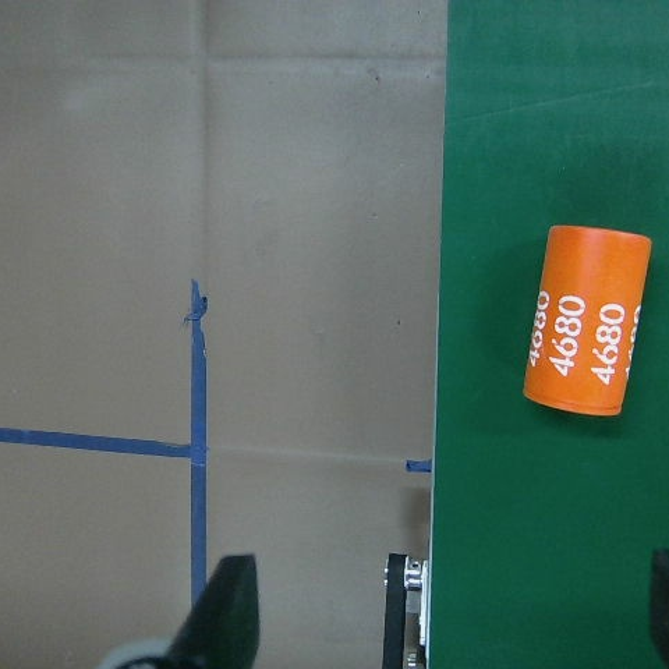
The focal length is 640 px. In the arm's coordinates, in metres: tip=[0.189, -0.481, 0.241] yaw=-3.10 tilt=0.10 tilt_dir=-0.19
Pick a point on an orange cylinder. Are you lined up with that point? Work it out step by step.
Orange cylinder: pixel (597, 265)
Going straight down, the gripper lands at: (461, 425)
Offset right in the image ≈ 0.061 m
Offset up in the image ≈ 0.080 m
Image right, in the arm's axes = (cos(yaw), sin(yaw)) = (cos(-3.10), sin(-3.10)) = (-0.999, -0.042)
Image up, in the arm's axes = (-sin(yaw), cos(yaw)) = (0.042, -0.999)
Move = offset right × image right + offset up × image up = 0.061 × (-0.999, -0.042) + 0.080 × (0.042, -0.999) = (-0.058, -0.082) m
Target = tip + move = (0.189, -0.481) + (-0.058, -0.082) = (0.131, -0.563) m
Distance to move = √((-0.058)² + (-0.082)²) = 0.100 m
Lined up (within 0.02 m)? 0.100 ≥ 0.02, so no
